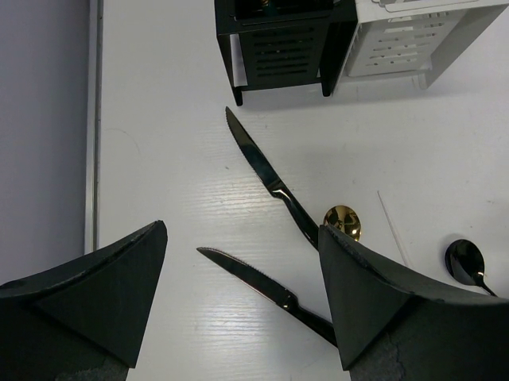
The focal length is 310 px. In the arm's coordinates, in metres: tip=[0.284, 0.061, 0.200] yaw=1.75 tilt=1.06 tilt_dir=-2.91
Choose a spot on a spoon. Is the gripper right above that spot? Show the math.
Spoon: pixel (464, 257)
Going straight down, the gripper lands at: (264, 240)
Gap right in the picture ≈ 0.198 m
Gap up in the picture ≈ -0.017 m
Picture right, in the arm's axes = (cos(yaw), sin(yaw)) = (cos(1.75), sin(1.75)) = (-0.178, 0.984)
Picture up, in the arm's axes = (-sin(yaw), cos(yaw)) = (-0.984, -0.178)
Move = gap right × picture right + gap up × picture up = 0.198 × (-0.178, 0.984) + (-0.017) × (-0.984, -0.178) = (-0.019, 0.198) m
Goal = tip + move = (0.284, 0.061) + (-0.019, 0.198) = (0.265, 0.259) m
Distance to move = √((-0.019)² + 0.198²) = 0.199 m
Lined up (within 0.02 m)? 0.199 ≥ 0.02, so no
